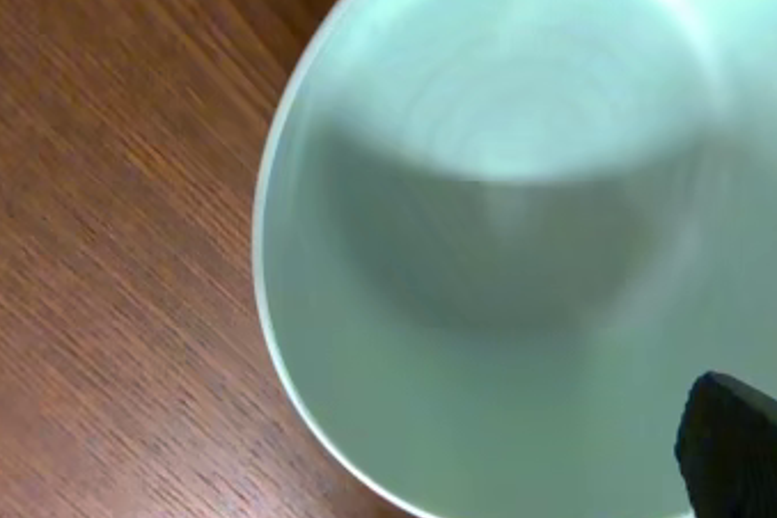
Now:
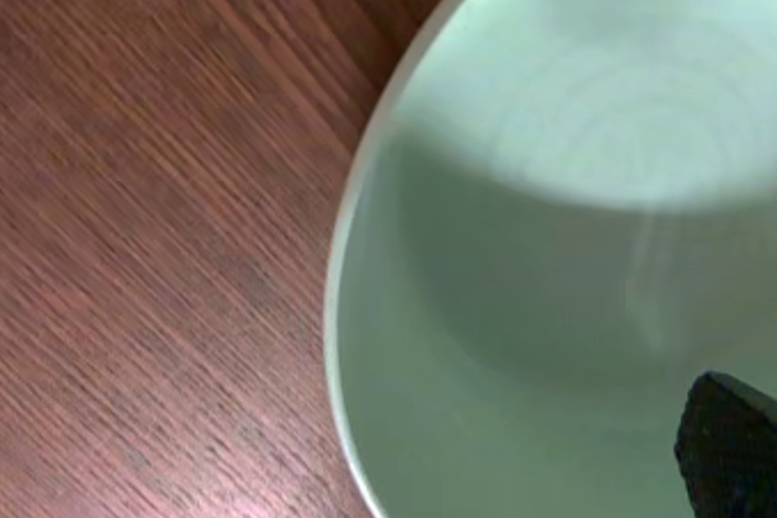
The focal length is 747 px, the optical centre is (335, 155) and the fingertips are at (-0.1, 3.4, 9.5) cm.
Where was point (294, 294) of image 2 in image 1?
[246, 265]
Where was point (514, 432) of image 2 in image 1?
[434, 371]
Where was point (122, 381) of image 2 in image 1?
[105, 344]
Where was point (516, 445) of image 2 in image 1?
[436, 382]
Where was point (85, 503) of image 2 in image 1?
[77, 453]
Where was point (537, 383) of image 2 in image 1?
[454, 331]
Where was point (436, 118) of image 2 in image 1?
[353, 115]
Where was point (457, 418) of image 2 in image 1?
[383, 360]
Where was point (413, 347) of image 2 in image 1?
[344, 302]
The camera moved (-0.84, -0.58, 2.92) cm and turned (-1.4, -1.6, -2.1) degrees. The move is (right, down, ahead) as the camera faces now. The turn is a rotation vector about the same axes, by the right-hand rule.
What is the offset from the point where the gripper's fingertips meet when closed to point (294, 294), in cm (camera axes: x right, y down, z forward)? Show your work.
Match in image 1: (246, 265)
Lens distortion: small
Without the rotation = (246, 265) rotated by (1.4, 1.6, 2.1) degrees = (264, 243)
Disparity in y = 243 − 294 = -51 px
Pixels from centre = 243 − 155 = 88 px
Depth = (focal length × move down − pixels from centre × move ahead) / disparity = (747 × (-0.58) − 88 × 2.92) / (-51) = (-433.26 − 256.96) / (-51) = -690.22 / (-51) = 13.5 cm
Right of the camera = (x − centre x) × depth / focal length = (294 − 335) × 13.5 / 747 = -0.7 cm
Down from the camera = (y − centre y) × depth / focal length = (294 − 155) × 13.5 / 747 = 2.5 cm
From the fingertips = (right, down, depth) − fingertips = (-0.7, 2.5, 13.5) − (-0.1, 3.4, 9.5) = (-0.6, -0.9, 4.0) cm
Would the fingertips close on that exact spot? no
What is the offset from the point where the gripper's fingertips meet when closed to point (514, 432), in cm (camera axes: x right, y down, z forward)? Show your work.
Match in image 1: (434, 371)
Lens distortion: small
Without the rotation = (434, 371) rotated by (1.4, 1.6, 2.1) degrees = (447, 356)
Disparity in y = 356 − 432 = -76 px
Pixels from centre = 356 − 155 = 201 px
Depth = (focal length × move down − pixels from centre × move ahead) / disparity = (747 × (-0.58) − 201 × 2.92) / (-76) = (-433.26 − 586.92) / (-76) = -1020.18 / (-76) = 13.4 cm
Right of the camera = (x − centre x) × depth / focal length = (514 − 335) × 13.4 / 747 = 3.2 cm
Down from the camera = (y − centre y) × depth / focal length = (432 − 155) × 13.4 / 747 = 5.0 cm
From the fingertips = (right, down, depth) − fingertips = (3.2, 5.0, 13.4) − (-0.1, 3.4, 9.5) = (3.3, 1.6, 3.9) cm
Would the fingertips close on that exact spot? no
